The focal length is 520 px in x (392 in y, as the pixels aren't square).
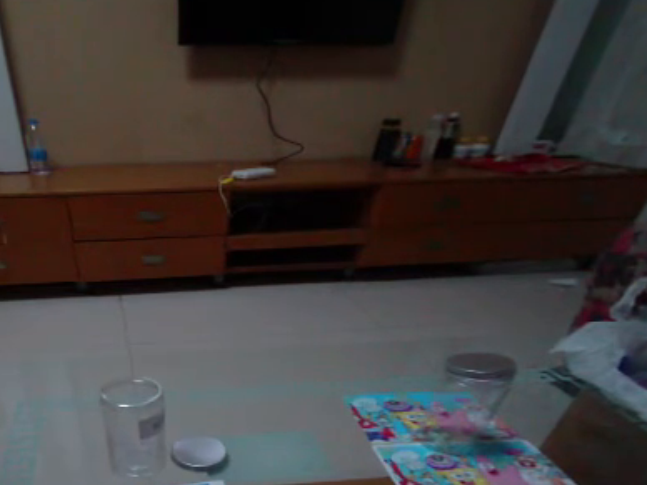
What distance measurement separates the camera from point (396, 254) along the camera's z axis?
196.1cm

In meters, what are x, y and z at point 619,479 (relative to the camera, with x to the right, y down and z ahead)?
(0.354, 0.378, 0.671)

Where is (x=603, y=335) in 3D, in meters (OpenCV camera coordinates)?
(0.323, 0.155, 0.719)

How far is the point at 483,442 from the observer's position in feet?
1.735

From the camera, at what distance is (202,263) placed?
169.5cm

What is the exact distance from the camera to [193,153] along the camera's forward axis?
6.264 ft

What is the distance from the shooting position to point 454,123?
228.0 cm

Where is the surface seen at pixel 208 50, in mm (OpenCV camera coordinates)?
(-377, -767, 1850)

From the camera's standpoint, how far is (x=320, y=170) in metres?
1.905

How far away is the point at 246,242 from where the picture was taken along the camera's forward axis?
1.740 metres

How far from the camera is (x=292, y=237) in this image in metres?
1.776

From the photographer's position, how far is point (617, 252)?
127.6 centimetres
